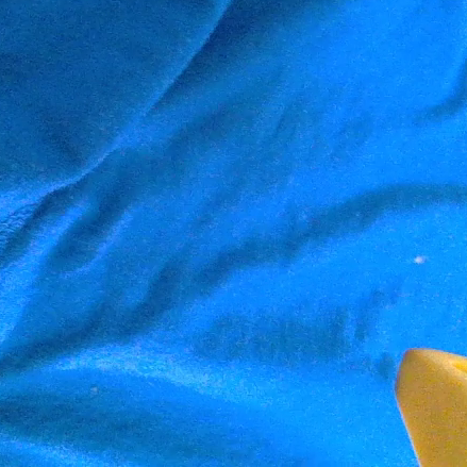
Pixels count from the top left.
### Please say distance from gripper finger tip until the blue cloth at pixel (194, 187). Tell me briefly.
That's about 60 mm.

